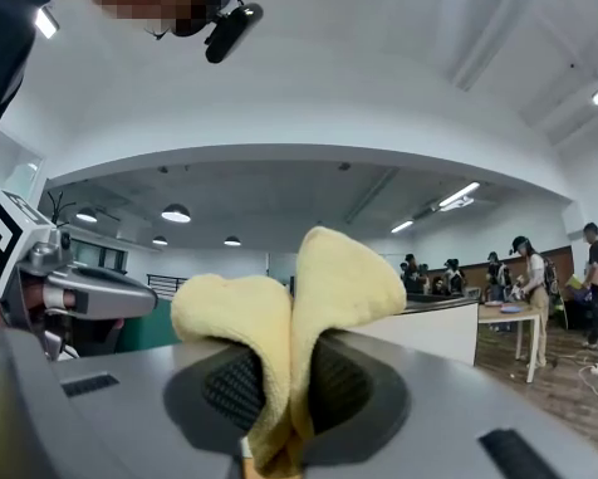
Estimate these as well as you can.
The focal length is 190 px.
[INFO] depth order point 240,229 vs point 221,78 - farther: point 240,229
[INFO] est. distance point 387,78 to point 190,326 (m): 2.4
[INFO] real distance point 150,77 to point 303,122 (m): 1.8
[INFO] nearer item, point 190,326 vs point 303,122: point 190,326
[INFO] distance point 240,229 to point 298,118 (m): 4.0
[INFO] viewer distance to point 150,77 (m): 1.3
